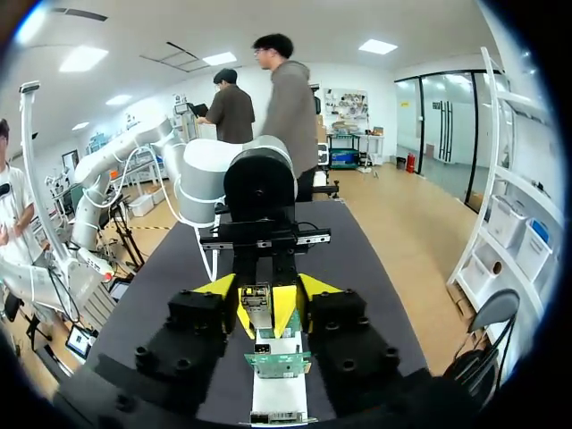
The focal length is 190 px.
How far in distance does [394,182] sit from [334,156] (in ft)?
4.259

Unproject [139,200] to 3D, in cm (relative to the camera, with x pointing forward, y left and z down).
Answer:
(267.8, 232.8, -13.3)

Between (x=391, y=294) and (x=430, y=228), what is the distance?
1.950 meters

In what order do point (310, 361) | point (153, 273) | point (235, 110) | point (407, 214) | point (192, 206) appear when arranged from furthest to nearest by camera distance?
point (407, 214), point (235, 110), point (153, 273), point (192, 206), point (310, 361)

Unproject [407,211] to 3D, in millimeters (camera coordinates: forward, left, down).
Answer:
(1955, -1674, 39)

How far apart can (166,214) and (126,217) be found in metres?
0.872

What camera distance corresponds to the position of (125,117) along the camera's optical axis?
136.18 inches

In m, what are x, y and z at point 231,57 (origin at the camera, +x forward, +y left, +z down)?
(2.653, 0.812, -2.845)

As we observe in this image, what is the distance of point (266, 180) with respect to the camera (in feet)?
0.561

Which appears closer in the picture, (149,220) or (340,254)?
(340,254)

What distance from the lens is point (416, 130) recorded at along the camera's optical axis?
118.78 inches

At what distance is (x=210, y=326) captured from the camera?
0.072 meters

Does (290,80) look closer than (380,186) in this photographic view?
Yes

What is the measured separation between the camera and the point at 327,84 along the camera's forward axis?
127.10 inches

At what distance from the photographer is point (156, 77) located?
269.0 cm

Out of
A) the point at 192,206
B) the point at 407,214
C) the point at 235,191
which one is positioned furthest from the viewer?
the point at 407,214

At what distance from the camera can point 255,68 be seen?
10.172 feet

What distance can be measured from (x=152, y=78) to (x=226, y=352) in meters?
4.595

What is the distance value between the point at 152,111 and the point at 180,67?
1504 millimetres

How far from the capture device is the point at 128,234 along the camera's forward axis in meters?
1.281

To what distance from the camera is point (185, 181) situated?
1.011 feet

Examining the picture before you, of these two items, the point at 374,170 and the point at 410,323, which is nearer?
the point at 410,323

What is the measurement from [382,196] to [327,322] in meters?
2.796
